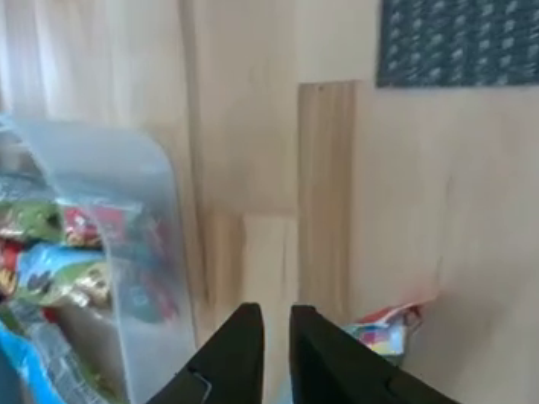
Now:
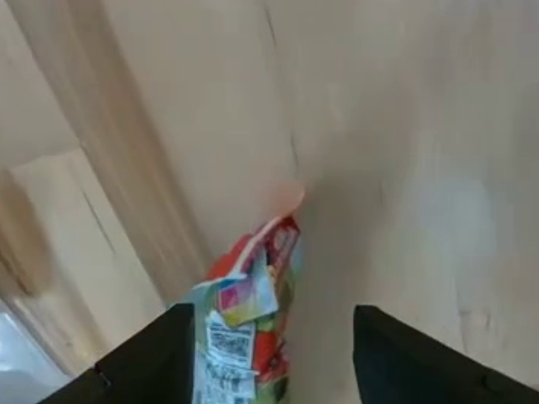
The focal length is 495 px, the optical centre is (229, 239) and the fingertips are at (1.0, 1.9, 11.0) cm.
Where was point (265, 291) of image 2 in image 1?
[396, 341]
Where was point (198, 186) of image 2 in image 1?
[363, 267]
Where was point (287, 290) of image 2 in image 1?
[406, 348]
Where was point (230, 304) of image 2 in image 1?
[370, 341]
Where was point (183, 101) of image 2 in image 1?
[377, 212]
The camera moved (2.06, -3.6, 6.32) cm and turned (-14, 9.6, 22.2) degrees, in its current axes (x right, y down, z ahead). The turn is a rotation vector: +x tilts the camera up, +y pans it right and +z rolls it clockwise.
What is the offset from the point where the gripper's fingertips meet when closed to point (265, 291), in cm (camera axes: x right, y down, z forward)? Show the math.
In image 1: (396, 341)
Lens distortion: small
With the camera's turn undone = (396, 341) rotated by (14, -9.6, -22.2) degrees = (311, 168)
Parallax in y = 168 - 291 = -123 px
Pixels from centre = 168 - 239 = -71 px
Depth = (focal length * move down - pixels from centre * move ahead) / parallax = (495 * (-3.6) - (-71) * 6.32) / (-123) = (-1782 - (-448.72)) / (-123) = -1333.28 / (-123) = 10.8 cm
Right of the camera = (x - centre x) * depth / focal length = (265 - 229) * 10.8 / 495 = 0.8 cm
Down from the camera = (y - centre y) * depth / focal length = (291 - 239) * 10.8 / 495 = 1.1 cm
From the fingertips = (right, down, depth) - fingertips = (0.8, 1.1, 10.8) - (1.0, 1.9, 11.0) = (-0.2, -0.8, -0.2) cm
Between the fingers? yes
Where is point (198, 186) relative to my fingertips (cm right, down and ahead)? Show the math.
In image 1: (363, 267)
Lens distortion: small
With the camera's turn undone = (363, 267) rotated by (14, -9.6, -22.2) degrees = (258, 111)
Parallax in y = 111 - 186 = -75 px
Pixels from centre = 111 - 239 = -128 px
Depth = (focal length * move down - pixels from centre * move ahead) / parallax = (495 * (-3.6) - (-128) * 6.32) / (-75) = (-1782 - (-808.96)) / (-75) = -973.04 / (-75) = 13.0 cm
Right of the camera = (x - centre x) * depth / focal length = (198 - 229) * 13.0 / 495 = -0.8 cm
Down from the camera = (y - centre y) * depth / focal length = (186 - 239) * 13.0 / 495 = -1.4 cm
From the fingertips = (right, down, depth) - fingertips = (-0.8, -1.4, 13.0) - (1.0, 1.9, 11.0) = (-1.8, -3.3, 2.0) cm
Between the fingers? no
